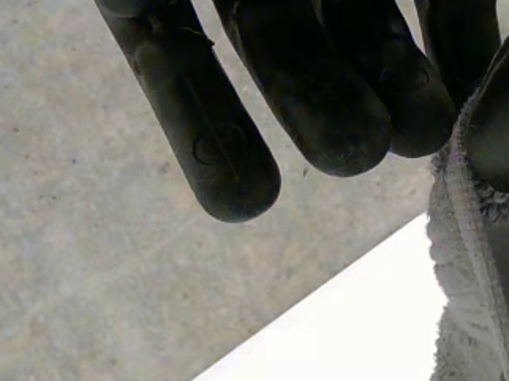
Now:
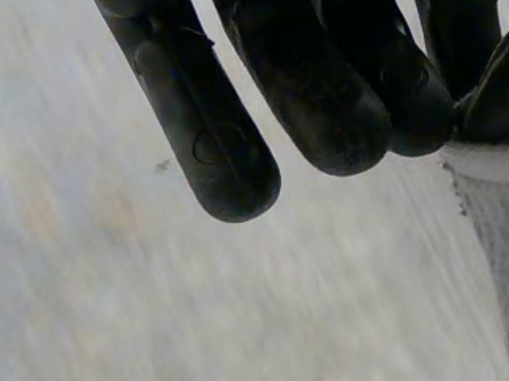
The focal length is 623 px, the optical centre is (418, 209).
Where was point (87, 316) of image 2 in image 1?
out of view
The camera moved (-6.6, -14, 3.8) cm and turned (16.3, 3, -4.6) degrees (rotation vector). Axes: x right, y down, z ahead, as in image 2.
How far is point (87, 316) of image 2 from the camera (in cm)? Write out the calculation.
In image 1: out of view, so can't triangulate
Depth ≈ 49.4 cm
